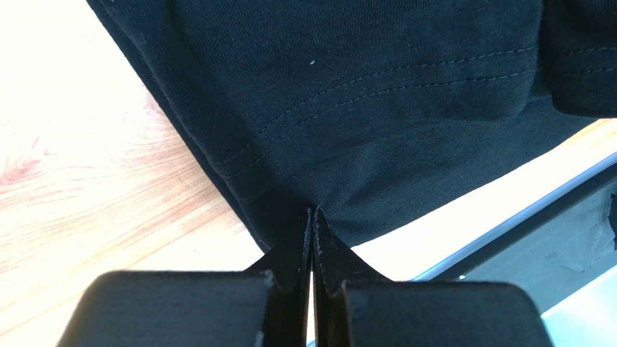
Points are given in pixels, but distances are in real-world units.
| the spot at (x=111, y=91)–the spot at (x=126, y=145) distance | 1.9 cm. |
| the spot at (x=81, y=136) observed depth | 10.7 cm. |
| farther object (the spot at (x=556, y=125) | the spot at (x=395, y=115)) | The spot at (x=556, y=125). |
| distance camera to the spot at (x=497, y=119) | 14.4 cm. |
